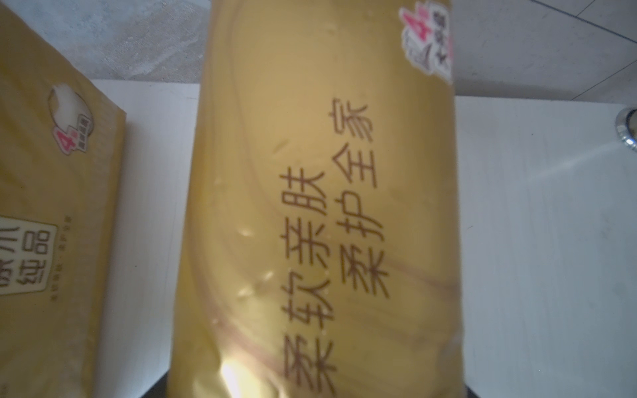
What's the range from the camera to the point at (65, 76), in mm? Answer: 98 mm
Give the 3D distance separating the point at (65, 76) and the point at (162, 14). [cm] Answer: 20.6 cm
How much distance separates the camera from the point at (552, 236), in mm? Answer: 138 mm
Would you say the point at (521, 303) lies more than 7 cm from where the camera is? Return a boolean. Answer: True
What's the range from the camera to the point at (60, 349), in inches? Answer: 3.6 in
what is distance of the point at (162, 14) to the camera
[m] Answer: 0.239 m
